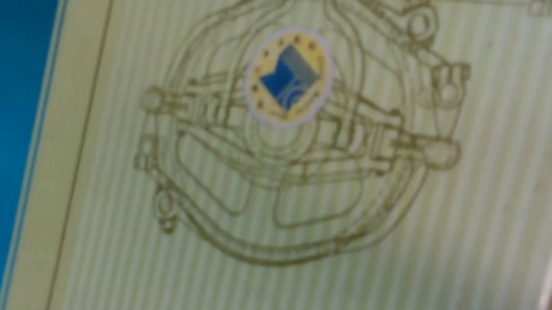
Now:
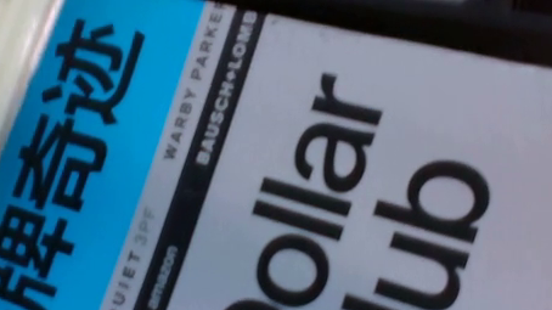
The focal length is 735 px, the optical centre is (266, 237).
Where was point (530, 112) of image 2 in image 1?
out of view
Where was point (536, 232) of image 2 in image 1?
out of view
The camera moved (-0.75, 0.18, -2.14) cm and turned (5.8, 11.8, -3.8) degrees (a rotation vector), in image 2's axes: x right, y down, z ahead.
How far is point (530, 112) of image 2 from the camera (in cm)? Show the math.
Match in image 1: out of view, so can't triangulate
Depth ≈ 15.6 cm
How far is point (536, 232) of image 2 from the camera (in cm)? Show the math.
Match in image 1: out of view, so can't triangulate
Depth ≈ 15.1 cm
